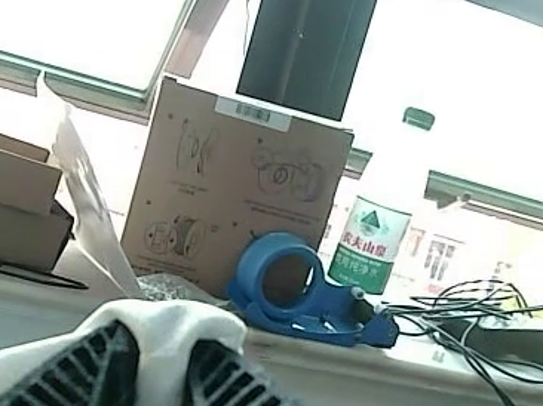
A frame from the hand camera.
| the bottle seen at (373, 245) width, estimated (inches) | 2.2 |
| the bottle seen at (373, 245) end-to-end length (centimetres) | 17.8 |
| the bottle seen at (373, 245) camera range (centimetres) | 64.2 |
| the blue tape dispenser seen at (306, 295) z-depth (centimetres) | 61.0 |
